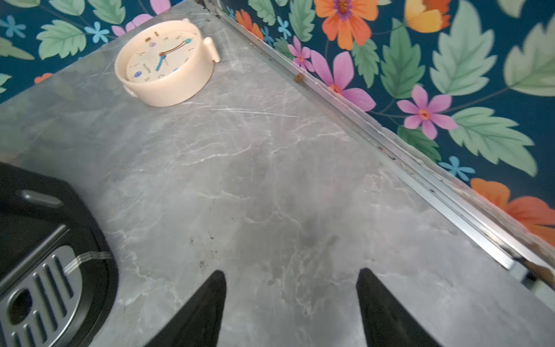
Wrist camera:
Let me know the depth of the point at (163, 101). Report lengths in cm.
roughly 26.8 centimeters

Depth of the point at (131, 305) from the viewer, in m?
roughly 0.178 meters

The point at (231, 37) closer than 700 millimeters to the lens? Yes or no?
yes

